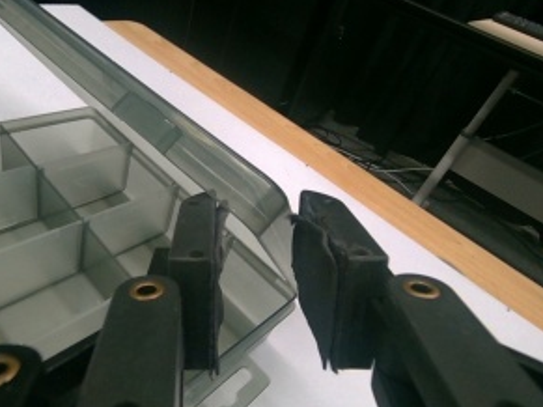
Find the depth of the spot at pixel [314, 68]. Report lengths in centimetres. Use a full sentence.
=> The spot at pixel [314, 68] appears at a camera distance of 149 centimetres.
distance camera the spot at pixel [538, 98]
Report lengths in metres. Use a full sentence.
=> The camera sees the spot at pixel [538, 98] at a depth of 1.50 metres.
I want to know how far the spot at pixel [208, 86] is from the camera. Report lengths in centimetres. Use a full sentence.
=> The spot at pixel [208, 86] lies at roughly 51 centimetres from the camera.
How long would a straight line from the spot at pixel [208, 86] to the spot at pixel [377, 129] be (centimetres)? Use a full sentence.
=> The distance separating the spot at pixel [208, 86] and the spot at pixel [377, 129] is roughly 168 centimetres.
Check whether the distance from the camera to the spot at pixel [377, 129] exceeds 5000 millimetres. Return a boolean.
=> false
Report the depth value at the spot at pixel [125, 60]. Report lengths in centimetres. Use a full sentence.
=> The z-distance from the camera to the spot at pixel [125, 60] is 45 centimetres.
